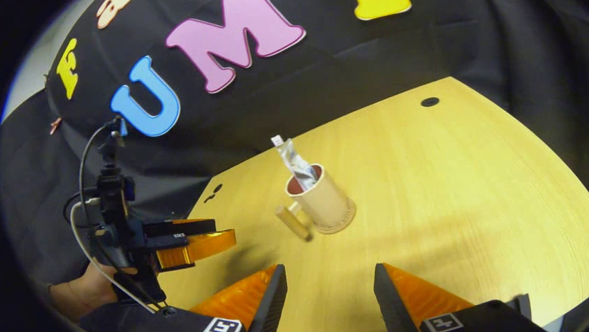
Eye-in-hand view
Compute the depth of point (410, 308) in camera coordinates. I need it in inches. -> about 3.0in
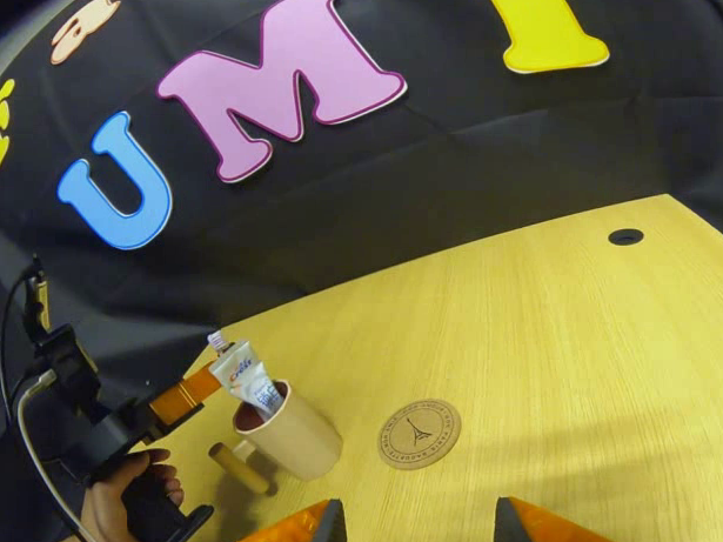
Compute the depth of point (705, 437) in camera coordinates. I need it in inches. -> about 5.8in
